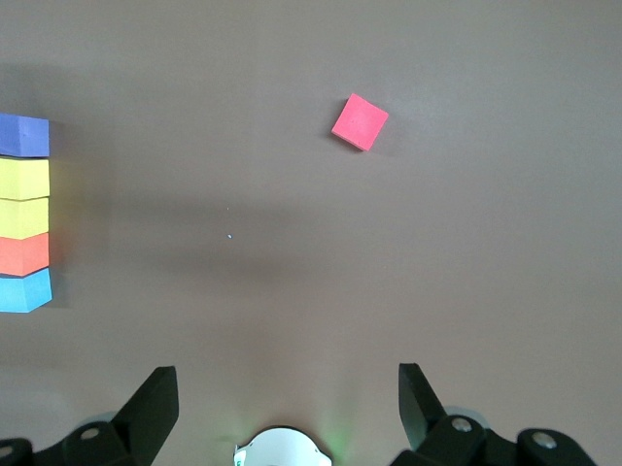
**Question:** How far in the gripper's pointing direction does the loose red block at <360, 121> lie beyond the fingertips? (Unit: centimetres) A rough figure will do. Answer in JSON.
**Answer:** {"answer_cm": 40}

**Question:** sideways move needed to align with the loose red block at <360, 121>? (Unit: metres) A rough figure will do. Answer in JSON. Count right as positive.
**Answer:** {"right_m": 0.08}

